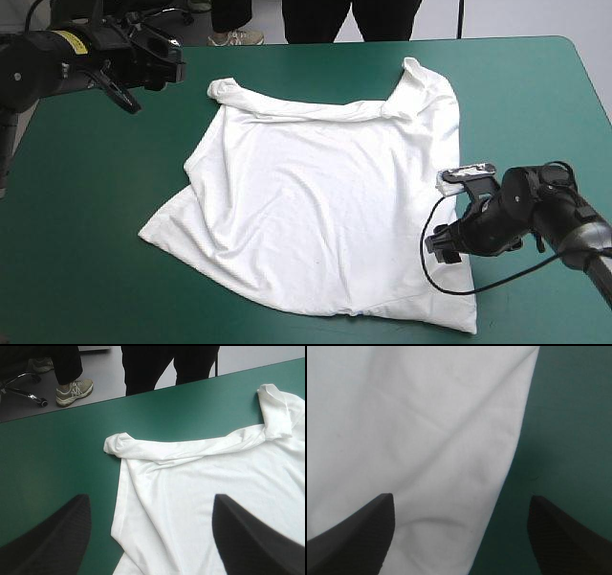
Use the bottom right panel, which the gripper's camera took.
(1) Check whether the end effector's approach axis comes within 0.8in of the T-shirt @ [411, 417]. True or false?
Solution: false
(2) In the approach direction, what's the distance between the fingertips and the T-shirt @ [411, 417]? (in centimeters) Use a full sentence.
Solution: For the fingertips to be even with the T-shirt @ [411, 417], the arm must advance 6cm.
